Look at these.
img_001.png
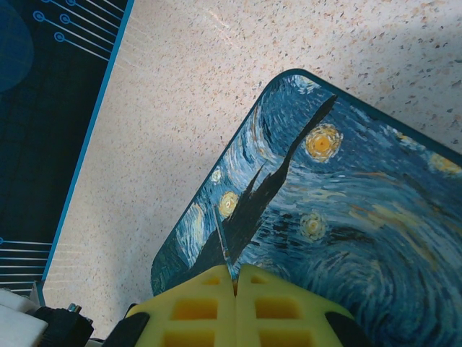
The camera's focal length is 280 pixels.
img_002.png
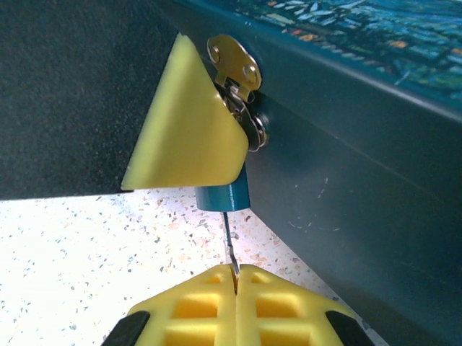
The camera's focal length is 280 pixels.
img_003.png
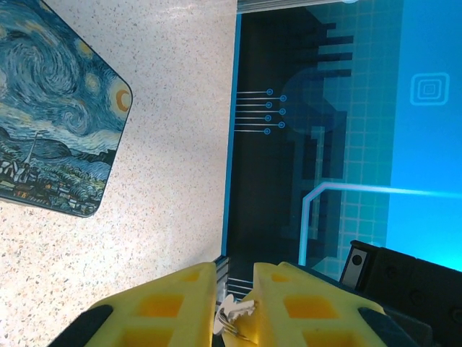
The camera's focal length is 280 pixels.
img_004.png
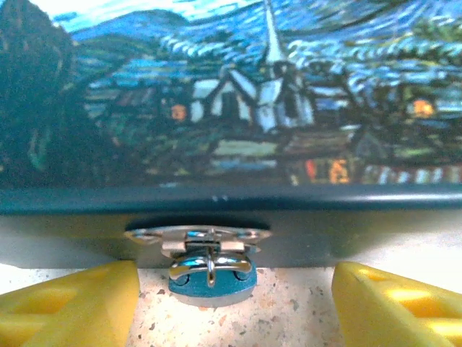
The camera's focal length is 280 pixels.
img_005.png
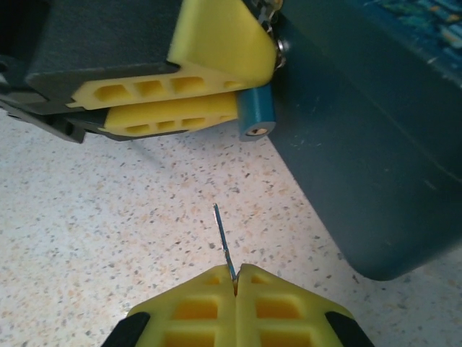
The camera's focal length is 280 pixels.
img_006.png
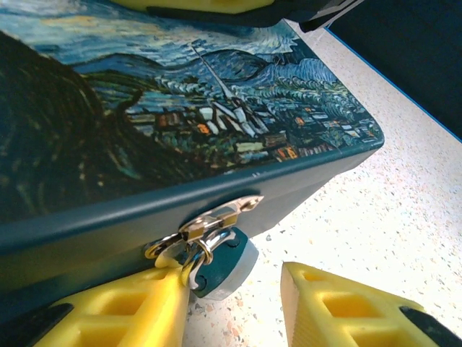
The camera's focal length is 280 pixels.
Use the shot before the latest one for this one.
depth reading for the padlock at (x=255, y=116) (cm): 9.8
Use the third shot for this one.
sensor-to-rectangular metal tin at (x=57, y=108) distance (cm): 19.9
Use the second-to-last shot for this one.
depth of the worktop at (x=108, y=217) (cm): 20.2
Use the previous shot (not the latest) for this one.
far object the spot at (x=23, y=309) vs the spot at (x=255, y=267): spot at (x=23, y=309)
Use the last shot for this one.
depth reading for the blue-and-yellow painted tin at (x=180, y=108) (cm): 6.7
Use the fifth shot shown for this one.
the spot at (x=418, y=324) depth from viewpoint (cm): 11.9
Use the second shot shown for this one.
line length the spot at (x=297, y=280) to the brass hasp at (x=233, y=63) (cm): 10.1
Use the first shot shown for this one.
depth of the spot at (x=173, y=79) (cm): 35.1
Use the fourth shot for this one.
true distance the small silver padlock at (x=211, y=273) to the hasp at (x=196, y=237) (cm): 1.5
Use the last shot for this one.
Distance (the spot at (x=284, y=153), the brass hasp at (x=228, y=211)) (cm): 2.2
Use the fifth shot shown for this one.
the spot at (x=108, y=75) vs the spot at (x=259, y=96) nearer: spot at (x=108, y=75)
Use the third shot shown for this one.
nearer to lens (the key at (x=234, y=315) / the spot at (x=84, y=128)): key at (x=234, y=315)
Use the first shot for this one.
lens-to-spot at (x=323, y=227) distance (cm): 9.5
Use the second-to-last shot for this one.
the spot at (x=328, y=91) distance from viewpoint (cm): 9.2
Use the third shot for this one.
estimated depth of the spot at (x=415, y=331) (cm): 10.0
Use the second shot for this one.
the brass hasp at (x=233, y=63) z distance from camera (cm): 7.4
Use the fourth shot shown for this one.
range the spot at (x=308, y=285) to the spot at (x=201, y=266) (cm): 4.7
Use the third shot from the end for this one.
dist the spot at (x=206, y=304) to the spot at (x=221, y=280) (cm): 1.1
